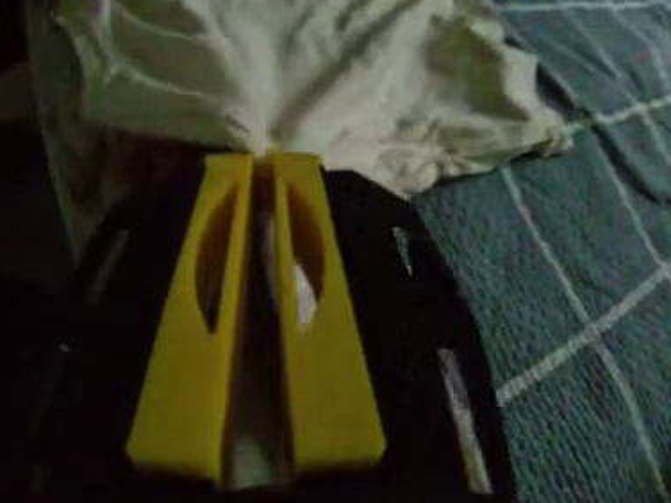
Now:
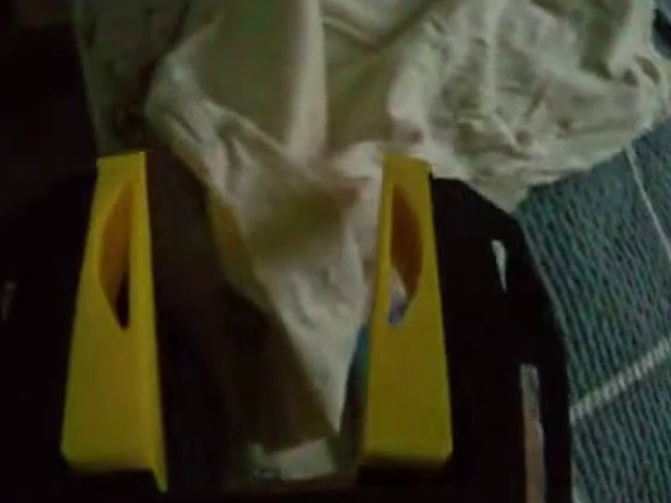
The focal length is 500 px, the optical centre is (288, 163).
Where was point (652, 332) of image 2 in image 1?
[547, 340]
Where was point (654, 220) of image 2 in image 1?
[542, 245]
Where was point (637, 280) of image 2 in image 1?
[529, 297]
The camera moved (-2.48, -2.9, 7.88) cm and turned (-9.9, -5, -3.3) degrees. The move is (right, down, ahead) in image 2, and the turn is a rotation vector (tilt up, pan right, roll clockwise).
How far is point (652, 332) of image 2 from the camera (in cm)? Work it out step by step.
Same point in image 1: (547, 340)
Lens distortion: too large to triangulate
Depth by eye ≈ 31.4 cm
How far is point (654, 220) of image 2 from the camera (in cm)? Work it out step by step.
Same point in image 1: (542, 245)
Lens distortion: too large to triangulate
Depth by eye ≈ 35.6 cm
